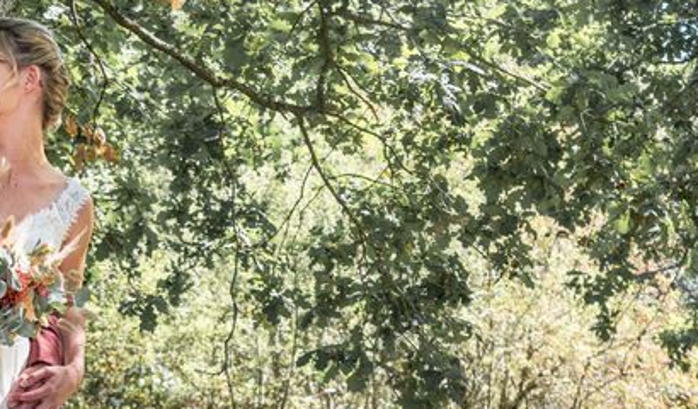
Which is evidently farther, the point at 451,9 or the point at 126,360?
the point at 126,360

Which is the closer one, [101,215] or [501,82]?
[501,82]

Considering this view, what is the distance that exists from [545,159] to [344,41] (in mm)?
1242

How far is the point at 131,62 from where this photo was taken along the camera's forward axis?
10296mm

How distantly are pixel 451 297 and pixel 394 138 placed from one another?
1.30 m

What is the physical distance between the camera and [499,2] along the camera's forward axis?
8459mm

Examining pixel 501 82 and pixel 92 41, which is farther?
pixel 92 41

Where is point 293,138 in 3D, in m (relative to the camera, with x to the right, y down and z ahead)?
(-0.41, -0.48, 10.01)

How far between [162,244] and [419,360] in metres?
2.60

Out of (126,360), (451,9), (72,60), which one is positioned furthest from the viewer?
(126,360)

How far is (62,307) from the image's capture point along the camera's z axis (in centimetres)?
336

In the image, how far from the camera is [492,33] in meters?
7.73

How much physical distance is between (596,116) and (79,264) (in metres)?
4.09

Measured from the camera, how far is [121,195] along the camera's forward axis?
8.74 meters

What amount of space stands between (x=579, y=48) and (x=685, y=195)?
136 centimetres

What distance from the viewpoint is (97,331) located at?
42.4ft

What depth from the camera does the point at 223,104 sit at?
28.8 feet

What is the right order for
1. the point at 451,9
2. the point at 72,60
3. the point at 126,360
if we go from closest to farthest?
the point at 451,9 → the point at 72,60 → the point at 126,360

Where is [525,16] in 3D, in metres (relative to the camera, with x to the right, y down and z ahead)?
(0.97, -1.04, 7.71)

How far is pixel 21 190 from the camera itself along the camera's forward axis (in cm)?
374

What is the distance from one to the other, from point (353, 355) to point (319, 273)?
888 millimetres

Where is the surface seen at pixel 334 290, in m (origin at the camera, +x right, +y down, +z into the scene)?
(-0.08, 0.48, 7.54)

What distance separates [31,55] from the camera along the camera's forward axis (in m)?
3.72
